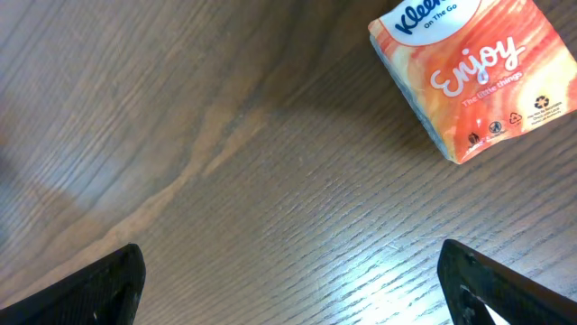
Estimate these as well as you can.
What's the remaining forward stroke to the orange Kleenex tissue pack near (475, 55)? 4.6 cm in the pointing direction.
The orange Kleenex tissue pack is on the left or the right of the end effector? Right!
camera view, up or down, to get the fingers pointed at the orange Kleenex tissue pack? Up.
